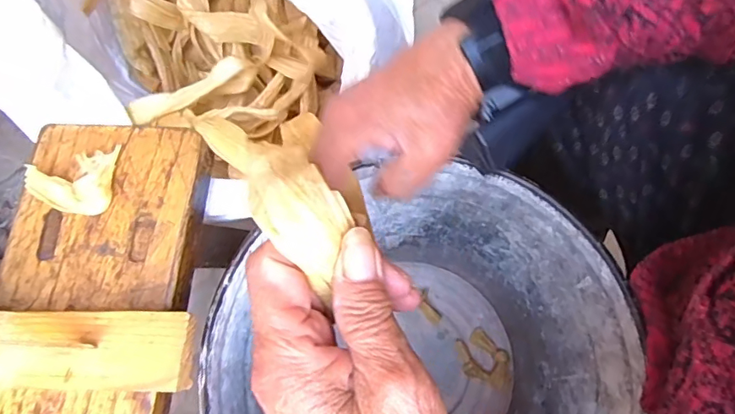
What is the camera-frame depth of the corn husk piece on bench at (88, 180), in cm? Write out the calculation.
Edge pixels: (24, 187), (115, 167)
Actual span across the view ≈ 6.3 cm
Span in pixels = √((115 − 24)² + (187 − 167)²) = 93 px
Focal length ≈ 510 px
Distance = focal length × actual span / span in pixels = 510 × 6.3 / 93 = 34.5 cm
